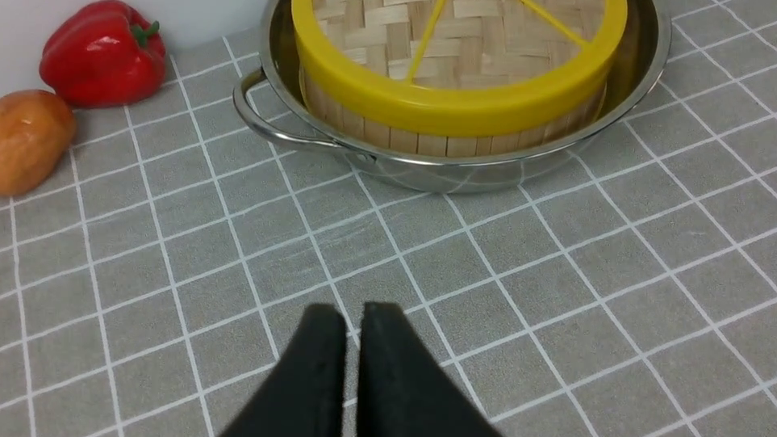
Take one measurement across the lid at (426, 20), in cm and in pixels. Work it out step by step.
True size ~ 21.1 cm
Opposite edges: (294, 20), (625, 20)
Apparent size = 625 - 294 = 331 px
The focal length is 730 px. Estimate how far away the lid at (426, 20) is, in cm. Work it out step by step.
Depth = focal length * true size / apparent size = 730 * 21.1 / 331 = 46.5 cm
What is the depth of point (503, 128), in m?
0.433
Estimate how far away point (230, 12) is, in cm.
63.1
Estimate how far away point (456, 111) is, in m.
0.422
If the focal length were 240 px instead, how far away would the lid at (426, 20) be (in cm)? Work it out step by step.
Depth = focal length * true size / apparent size = 240 * 21.1 / 331 = 15.3 cm
